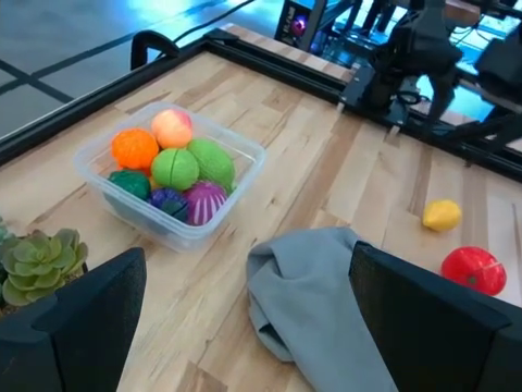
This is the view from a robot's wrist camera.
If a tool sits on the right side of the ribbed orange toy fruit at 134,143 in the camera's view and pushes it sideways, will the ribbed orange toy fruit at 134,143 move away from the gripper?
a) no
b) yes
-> b)
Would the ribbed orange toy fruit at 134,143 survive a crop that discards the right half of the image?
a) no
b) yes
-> b)
